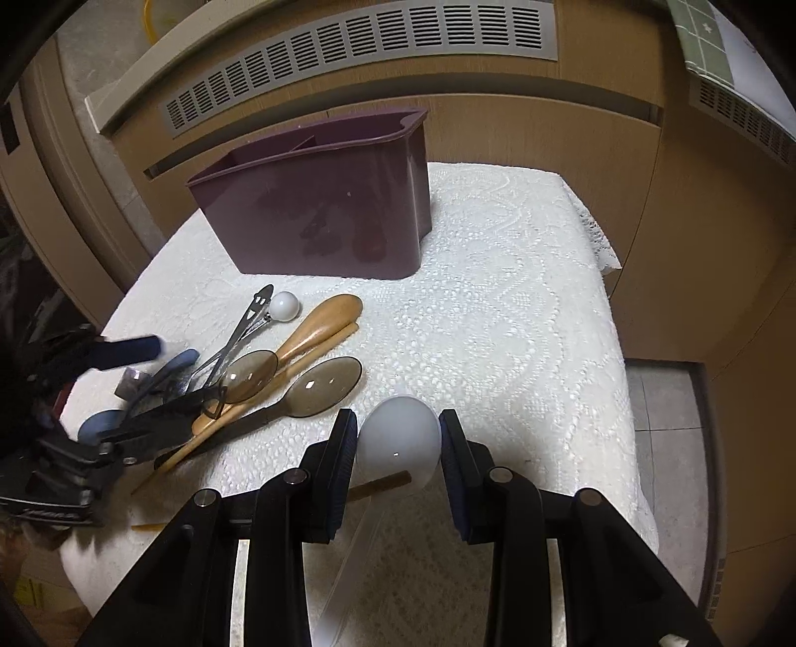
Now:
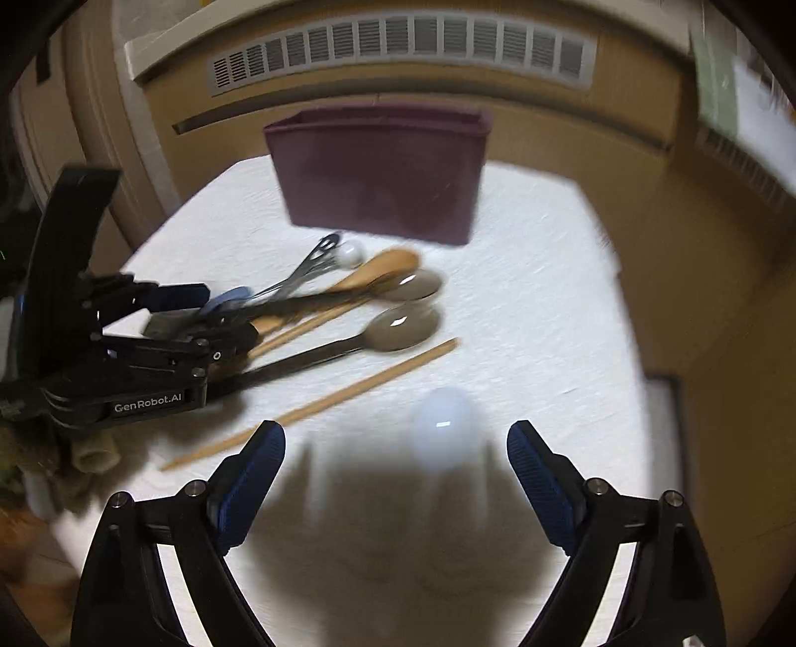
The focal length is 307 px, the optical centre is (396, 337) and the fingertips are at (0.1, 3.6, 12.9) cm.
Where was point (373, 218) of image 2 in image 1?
[319, 254]
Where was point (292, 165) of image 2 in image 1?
[225, 215]
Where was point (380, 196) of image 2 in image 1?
[321, 230]
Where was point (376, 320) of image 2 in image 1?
[296, 383]
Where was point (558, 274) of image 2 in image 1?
[532, 292]
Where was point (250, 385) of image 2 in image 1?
[188, 462]
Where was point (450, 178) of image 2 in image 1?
[383, 198]
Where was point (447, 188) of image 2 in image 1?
[383, 210]
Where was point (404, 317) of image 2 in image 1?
[314, 380]
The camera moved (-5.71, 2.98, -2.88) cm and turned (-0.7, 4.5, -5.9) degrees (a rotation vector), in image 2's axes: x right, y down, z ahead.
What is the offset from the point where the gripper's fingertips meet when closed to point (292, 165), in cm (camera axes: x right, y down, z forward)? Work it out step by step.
In image 1: (225, 215)
Lens distortion: too large to triangulate
Depth ≈ 21.7 cm
Right of the camera ≈ -8.7 cm
Down from the camera ≈ -14.4 cm
From the fingertips = (right, down, depth) - fingertips = (-8.7, -14.4, 21.7) - (0.1, 3.6, 12.9) = (-8.8, -18.0, 8.8) cm
Between the fingers? no
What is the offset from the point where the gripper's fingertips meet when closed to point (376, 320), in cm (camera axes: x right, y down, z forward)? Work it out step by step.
In image 1: (296, 383)
Lens distortion: small
Corrected for the turn = (296, 383) rotated by (0.7, -4.5, 5.9) degrees = (265, 368)
Parallax in x = 265 - 376 = -111 px
Pixels from centre = 265 - 396 = -131 px
Depth = (focal length · move right - pixels from centre · move ahead) / parallax = (307 · (-5.71) - (-131) · (-2.88)) / (-111) = (-1752.97 - 377.28) / (-111) = -2130.25 / (-111) = 19.2 cm
Right of the camera = (x - centre x) · depth / focal length = (376 - 396) · 19.2 / 307 = -1.3 cm
Down from the camera = (y - centre y) · depth / focal length = (320 - 337) · 19.2 / 307 = -1.1 cm
From the fingertips = (right, down, depth) - fingertips = (-1.3, -1.1, 19.2) - (0.1, 3.6, 12.9) = (-1.4, -4.7, 6.3) cm
Between the fingers? no
